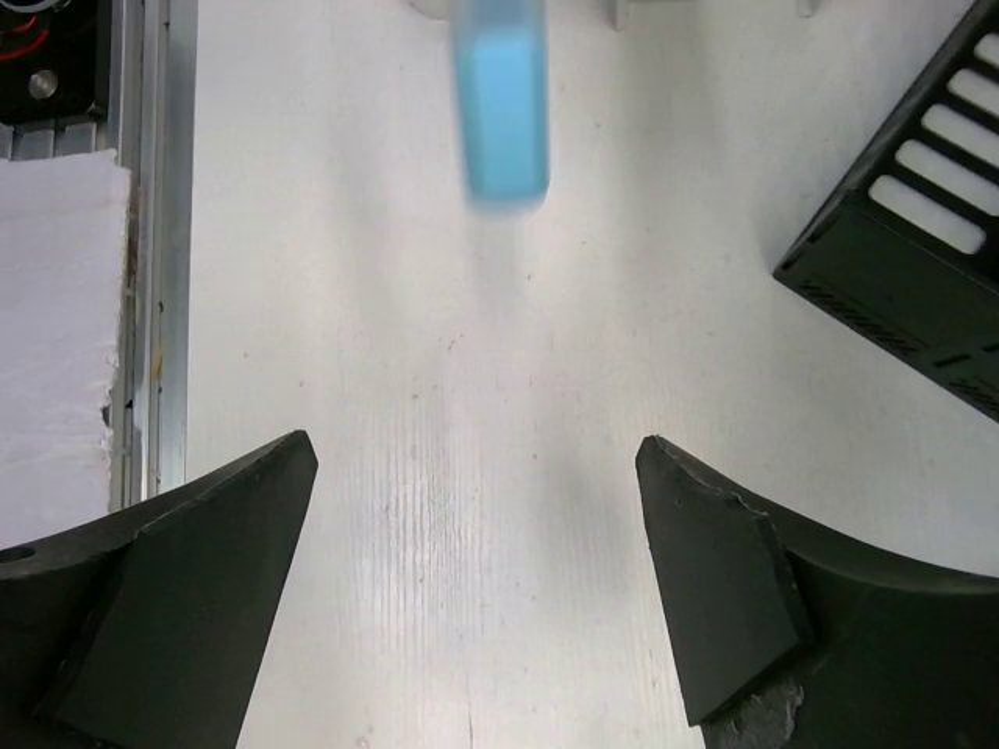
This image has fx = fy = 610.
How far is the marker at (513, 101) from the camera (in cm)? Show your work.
Real size ≈ 2.2 cm
Opposite edges: (458, 105), (547, 99)
Size in the image = √((547 - 458)² + (105 - 99)²) = 89 px
Distance from the camera = focal length × real size / size in the image = 610 × 2.2 / 89 = 15.1 cm
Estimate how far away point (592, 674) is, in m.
0.30
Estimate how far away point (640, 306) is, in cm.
32.2
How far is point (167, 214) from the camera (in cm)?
38.4
